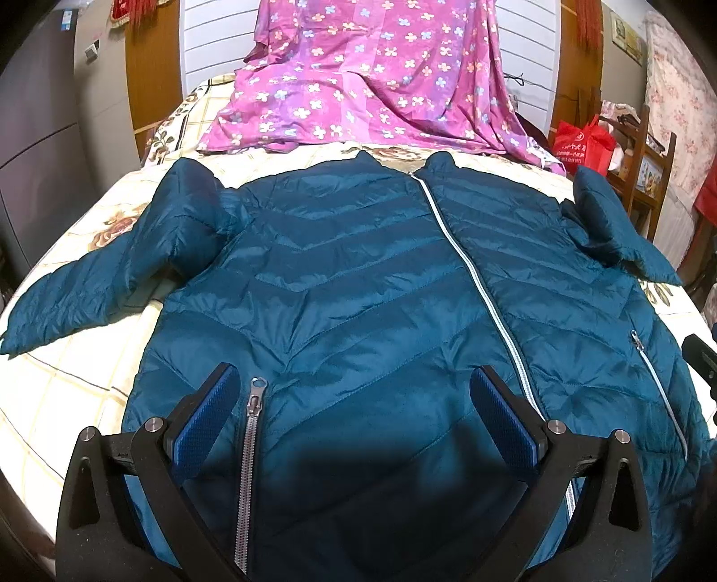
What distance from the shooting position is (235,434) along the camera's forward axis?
0.128 metres

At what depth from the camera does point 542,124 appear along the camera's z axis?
95.2 cm

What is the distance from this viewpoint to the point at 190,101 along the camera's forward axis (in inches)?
28.23

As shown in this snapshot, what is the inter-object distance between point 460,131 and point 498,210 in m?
0.723

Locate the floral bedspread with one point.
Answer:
(76, 403)

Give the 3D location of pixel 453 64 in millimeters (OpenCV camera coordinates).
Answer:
(370, -850, 714)

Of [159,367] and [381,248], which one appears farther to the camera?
[381,248]

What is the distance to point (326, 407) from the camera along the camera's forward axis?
5.59 inches

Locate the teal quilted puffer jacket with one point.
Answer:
[359,278]

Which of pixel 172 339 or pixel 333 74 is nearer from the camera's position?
pixel 172 339

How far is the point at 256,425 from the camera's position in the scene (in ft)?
0.438

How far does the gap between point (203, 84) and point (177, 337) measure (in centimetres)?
114.5

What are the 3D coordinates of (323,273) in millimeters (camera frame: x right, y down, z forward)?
(-26, -16, 228)

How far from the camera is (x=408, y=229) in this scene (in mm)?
285

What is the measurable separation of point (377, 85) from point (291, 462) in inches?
41.30

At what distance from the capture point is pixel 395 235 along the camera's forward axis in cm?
27.6

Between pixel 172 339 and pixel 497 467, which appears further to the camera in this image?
pixel 172 339

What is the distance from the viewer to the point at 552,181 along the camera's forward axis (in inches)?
23.81

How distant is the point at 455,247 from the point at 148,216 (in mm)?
331
